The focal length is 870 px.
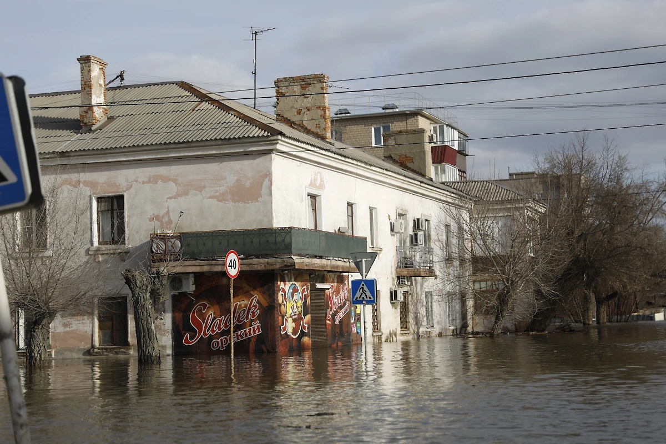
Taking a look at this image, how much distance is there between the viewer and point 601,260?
47094 millimetres

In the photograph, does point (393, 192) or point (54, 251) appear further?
point (393, 192)

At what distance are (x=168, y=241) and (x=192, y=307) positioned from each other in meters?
2.21

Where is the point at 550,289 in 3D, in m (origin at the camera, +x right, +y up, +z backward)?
(9.57, -2.99, -38.28)

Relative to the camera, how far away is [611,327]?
156ft

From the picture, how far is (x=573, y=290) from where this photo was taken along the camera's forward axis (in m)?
47.6

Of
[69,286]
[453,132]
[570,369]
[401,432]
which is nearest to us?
[401,432]

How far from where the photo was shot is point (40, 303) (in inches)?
901

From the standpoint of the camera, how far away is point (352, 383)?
1484cm

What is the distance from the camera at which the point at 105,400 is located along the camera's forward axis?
13133mm

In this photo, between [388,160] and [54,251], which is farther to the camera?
[388,160]

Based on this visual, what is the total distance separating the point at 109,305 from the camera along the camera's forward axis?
27828 millimetres

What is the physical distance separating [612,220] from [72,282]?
1274 inches

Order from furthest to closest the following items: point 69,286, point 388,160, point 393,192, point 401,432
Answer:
point 388,160 > point 393,192 > point 69,286 > point 401,432

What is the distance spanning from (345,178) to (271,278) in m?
6.84

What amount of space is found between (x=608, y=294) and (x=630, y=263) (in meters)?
9.27

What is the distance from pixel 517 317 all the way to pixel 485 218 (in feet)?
15.7

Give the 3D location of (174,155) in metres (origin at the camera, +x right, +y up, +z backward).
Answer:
(-4.88, 2.04, -26.86)

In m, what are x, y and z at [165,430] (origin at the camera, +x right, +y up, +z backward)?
(-1.86, -2.31, -9.65)

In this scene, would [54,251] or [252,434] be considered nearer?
[252,434]

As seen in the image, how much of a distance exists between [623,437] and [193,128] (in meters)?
21.0

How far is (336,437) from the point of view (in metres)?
8.91

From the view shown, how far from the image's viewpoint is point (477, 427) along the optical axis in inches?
367
